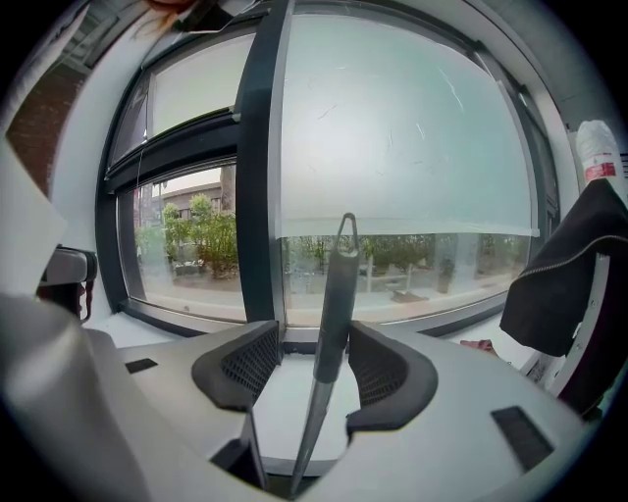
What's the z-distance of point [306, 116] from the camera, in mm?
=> It's about 369 mm away.
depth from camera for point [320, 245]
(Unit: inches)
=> 17.2 in.
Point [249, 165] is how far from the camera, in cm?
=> Point [249, 165] sits about 28.9 cm away.
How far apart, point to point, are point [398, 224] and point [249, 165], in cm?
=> Roughly 44.7 cm.
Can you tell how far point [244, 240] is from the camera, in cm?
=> Somewhere near 31.1 cm.
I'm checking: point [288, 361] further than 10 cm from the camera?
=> Yes
